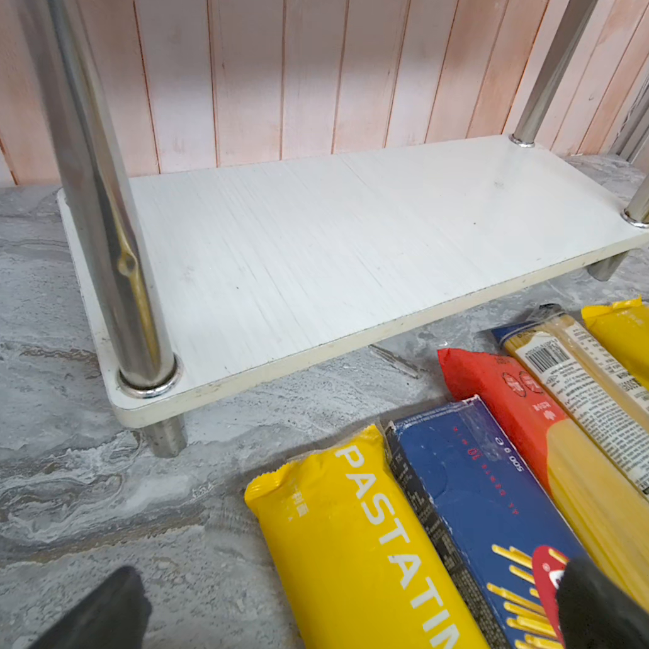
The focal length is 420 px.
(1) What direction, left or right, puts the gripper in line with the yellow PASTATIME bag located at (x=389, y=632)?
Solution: right
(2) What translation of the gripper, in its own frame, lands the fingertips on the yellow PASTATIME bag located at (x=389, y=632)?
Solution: Right: 19mm, then down: 107mm, then forward: 55mm
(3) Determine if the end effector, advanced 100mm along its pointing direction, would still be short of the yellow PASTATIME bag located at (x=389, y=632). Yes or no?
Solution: No
